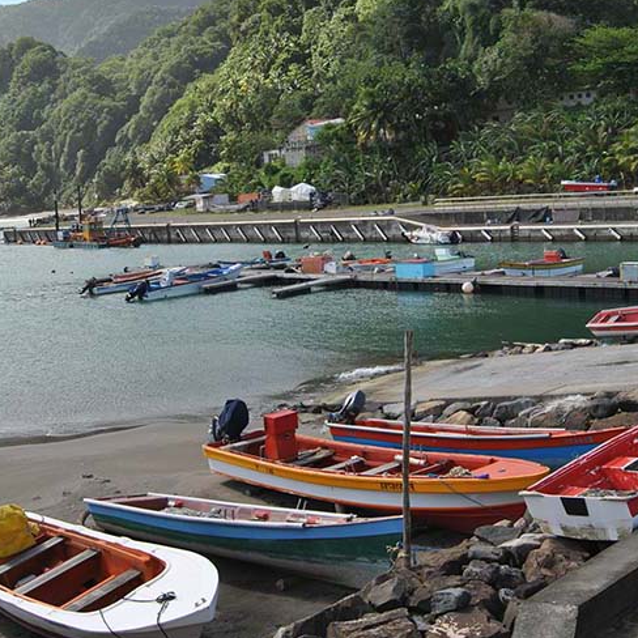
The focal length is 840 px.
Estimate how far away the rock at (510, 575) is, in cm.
787.5
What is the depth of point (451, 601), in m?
7.398
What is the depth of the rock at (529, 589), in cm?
753.9
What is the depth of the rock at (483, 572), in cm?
796.5
